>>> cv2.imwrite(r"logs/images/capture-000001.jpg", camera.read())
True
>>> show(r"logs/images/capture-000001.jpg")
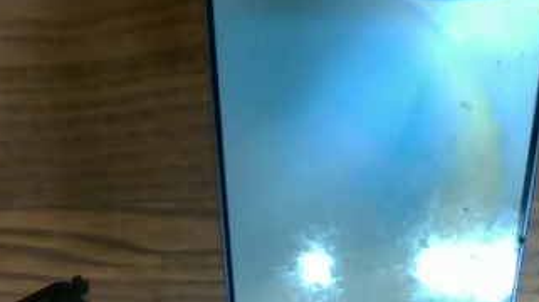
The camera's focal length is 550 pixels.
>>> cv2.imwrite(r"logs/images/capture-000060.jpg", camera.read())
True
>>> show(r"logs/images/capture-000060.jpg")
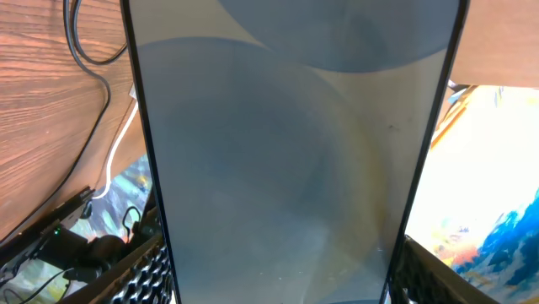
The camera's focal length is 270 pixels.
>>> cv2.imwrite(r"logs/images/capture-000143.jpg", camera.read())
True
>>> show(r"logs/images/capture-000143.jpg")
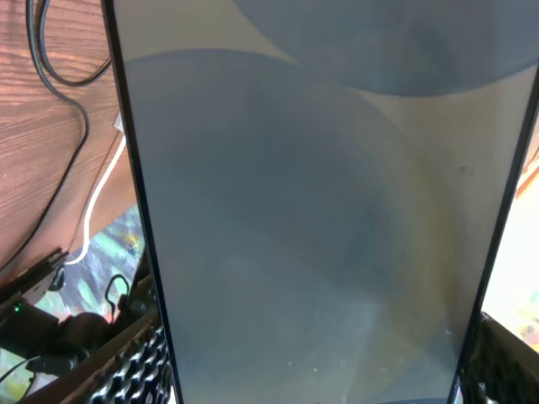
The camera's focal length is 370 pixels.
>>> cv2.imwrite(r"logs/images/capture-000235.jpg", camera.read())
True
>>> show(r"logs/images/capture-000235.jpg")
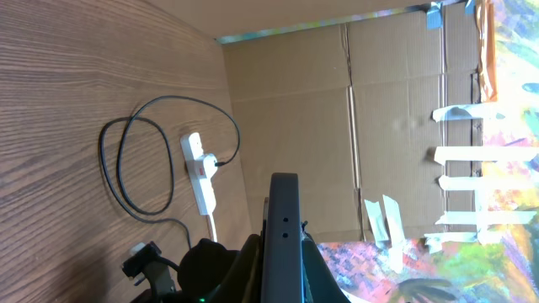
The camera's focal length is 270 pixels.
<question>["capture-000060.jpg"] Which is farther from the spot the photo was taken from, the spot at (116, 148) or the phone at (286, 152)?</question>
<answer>the spot at (116, 148)</answer>
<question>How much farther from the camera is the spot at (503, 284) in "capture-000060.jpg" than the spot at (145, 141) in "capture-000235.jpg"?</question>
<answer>0.707 m</answer>
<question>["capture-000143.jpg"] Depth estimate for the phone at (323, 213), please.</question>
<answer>0.072 m</answer>
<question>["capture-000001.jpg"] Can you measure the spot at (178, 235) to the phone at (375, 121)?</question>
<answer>0.065 m</answer>
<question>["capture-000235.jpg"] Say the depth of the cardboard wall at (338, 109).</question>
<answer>0.972 m</answer>
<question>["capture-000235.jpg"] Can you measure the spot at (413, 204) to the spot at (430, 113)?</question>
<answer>0.337 m</answer>
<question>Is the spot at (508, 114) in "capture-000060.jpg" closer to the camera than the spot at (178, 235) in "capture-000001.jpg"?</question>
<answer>no</answer>
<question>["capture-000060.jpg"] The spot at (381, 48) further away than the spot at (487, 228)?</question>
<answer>no</answer>
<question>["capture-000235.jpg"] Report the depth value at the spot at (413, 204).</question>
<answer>1.011 m</answer>
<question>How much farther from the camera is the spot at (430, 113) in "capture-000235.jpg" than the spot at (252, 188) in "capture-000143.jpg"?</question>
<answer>0.860 m</answer>
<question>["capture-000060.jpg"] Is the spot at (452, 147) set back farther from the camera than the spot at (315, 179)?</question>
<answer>yes</answer>
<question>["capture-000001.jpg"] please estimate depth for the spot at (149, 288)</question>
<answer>0.163 m</answer>
